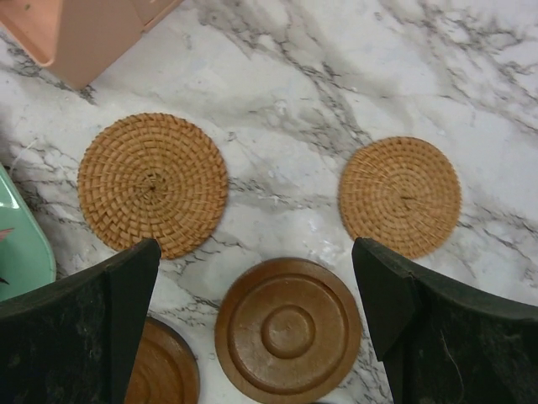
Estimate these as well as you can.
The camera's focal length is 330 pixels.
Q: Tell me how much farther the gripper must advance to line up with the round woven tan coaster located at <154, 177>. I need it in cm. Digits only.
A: 9
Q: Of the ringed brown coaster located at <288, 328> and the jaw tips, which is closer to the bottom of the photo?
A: the ringed brown coaster located at <288, 328>
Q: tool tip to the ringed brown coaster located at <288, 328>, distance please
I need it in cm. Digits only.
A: 13
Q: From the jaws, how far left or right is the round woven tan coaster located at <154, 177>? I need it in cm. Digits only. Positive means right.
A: -8
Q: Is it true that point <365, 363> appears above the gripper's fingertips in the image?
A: no
